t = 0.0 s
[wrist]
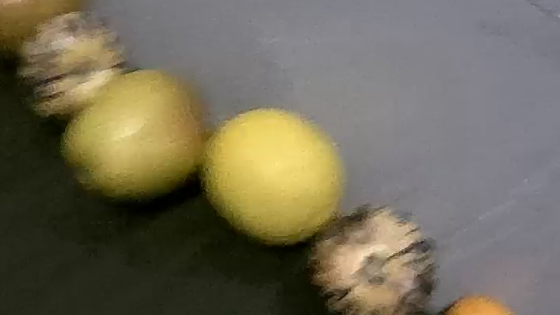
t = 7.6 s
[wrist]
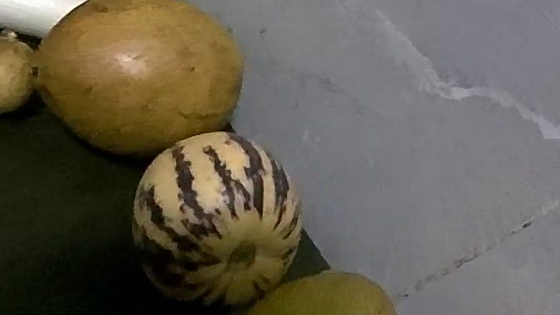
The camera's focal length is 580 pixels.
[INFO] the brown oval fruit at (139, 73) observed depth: 16.3 centimeters
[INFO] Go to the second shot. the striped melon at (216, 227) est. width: 4.9 centimeters
